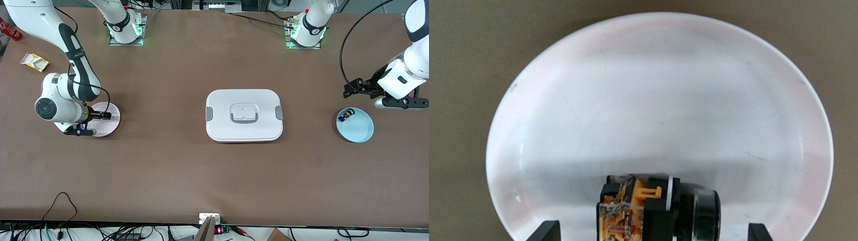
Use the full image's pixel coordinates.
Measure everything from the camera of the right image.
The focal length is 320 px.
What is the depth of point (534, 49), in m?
0.157
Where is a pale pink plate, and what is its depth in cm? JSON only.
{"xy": [659, 81], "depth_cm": 16.3}
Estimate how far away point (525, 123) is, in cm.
16.3
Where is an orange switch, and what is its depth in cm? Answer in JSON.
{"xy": [651, 213], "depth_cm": 16.3}
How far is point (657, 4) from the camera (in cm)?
15.2
